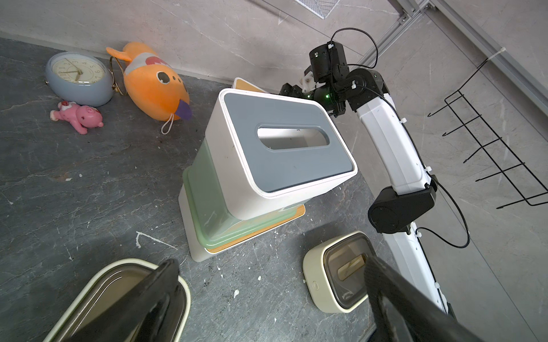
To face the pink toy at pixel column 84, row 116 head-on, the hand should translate 12.5 inches left and 0.3 inches up.
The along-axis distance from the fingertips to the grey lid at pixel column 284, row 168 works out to 4.3 inches.
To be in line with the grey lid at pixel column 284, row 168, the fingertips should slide 0.4 inches right.
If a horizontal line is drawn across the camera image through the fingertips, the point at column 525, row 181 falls above it.
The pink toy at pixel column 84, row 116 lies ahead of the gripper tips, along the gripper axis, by 10.2 inches.
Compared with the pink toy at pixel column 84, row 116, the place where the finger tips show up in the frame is lower.
